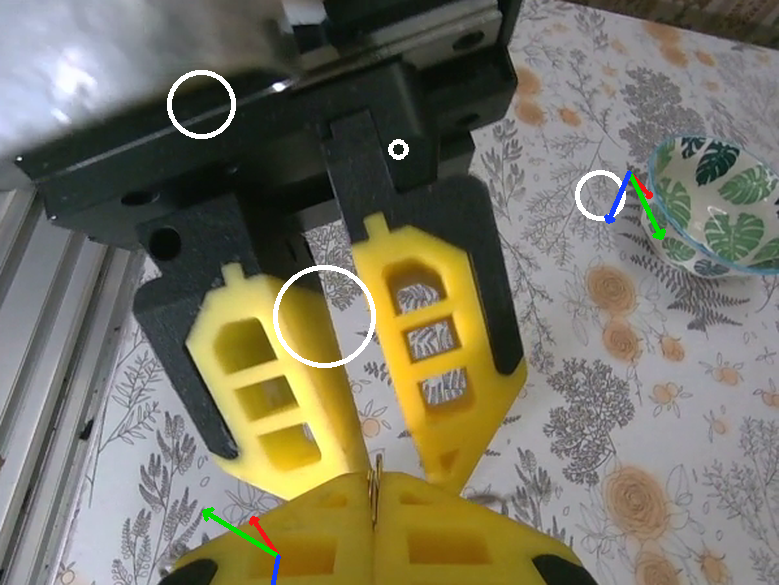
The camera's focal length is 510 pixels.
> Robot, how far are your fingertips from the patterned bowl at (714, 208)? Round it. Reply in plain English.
I estimate 43 centimetres.
